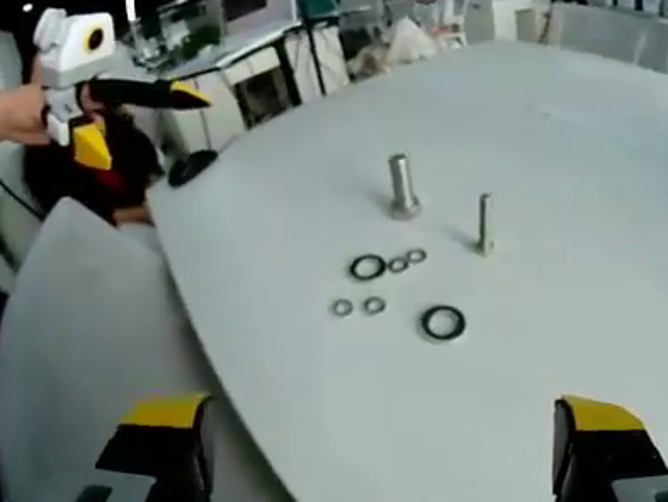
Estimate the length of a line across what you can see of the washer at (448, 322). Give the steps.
Physical size ≈ 3.3 cm
Edge pixels: (422, 322), (464, 322)
Size in pixels = 464 - 422 = 42 px
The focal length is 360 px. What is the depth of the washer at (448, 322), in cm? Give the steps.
Distance = focal length · physical size / size in pixels = 360 · 3.3 / 42 = 28.3 cm
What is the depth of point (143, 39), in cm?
318.4
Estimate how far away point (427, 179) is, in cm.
42.3
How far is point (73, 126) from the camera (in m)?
0.200
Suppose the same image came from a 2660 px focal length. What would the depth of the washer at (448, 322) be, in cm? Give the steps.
Distance = focal length · physical size / size in pixels = 2660 · 3.3 / 42 = 209.0 cm
